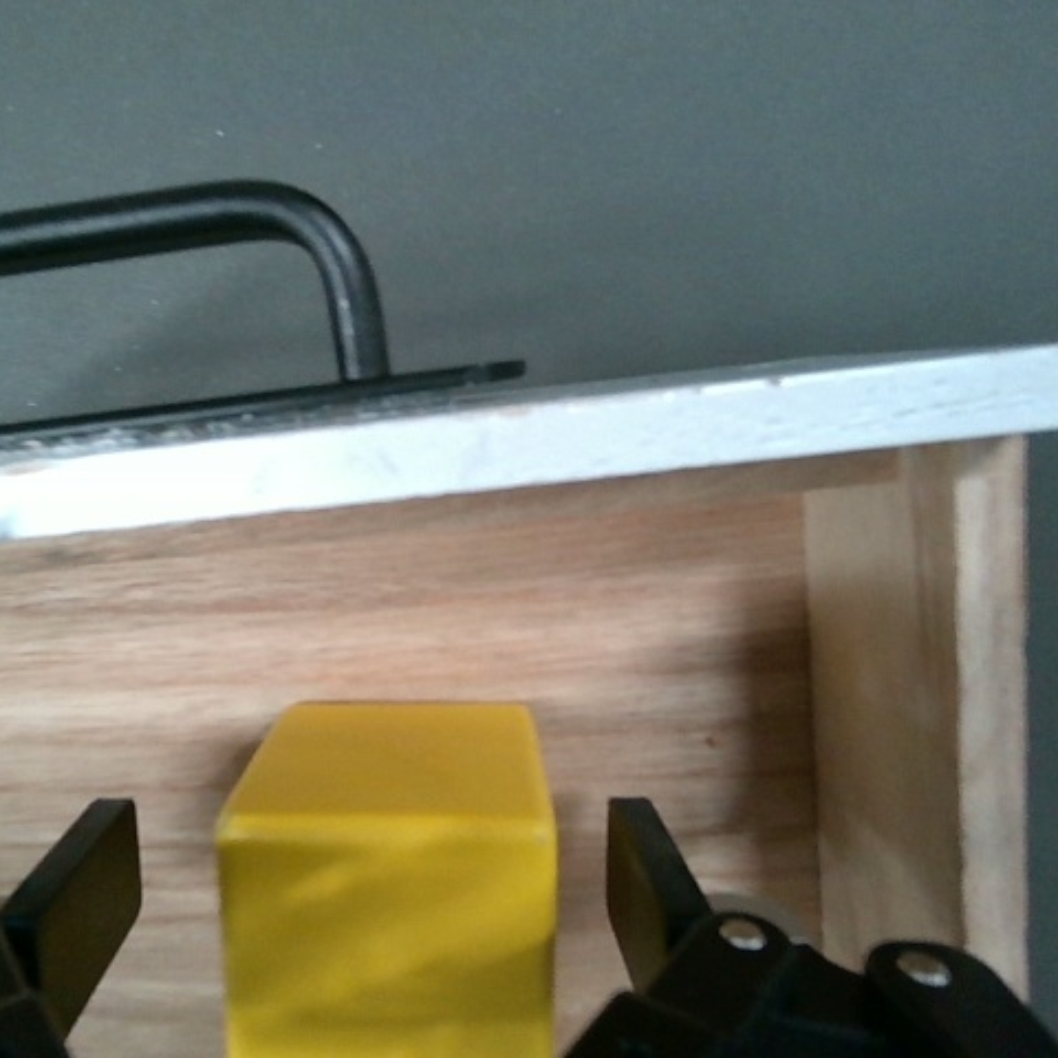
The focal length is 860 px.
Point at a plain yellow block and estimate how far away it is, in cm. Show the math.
Pixel: (386, 882)
Edges: (219, 880), (558, 880)
Size in pixels = 558 − 219 = 339 px
Real size ≈ 5.0 cm
Distance from the camera = focal length × real size ÷ size in pixels = 860 × 5.0 ÷ 339 = 12.7 cm
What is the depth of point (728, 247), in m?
0.258
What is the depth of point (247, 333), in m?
0.267
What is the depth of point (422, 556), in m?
0.162
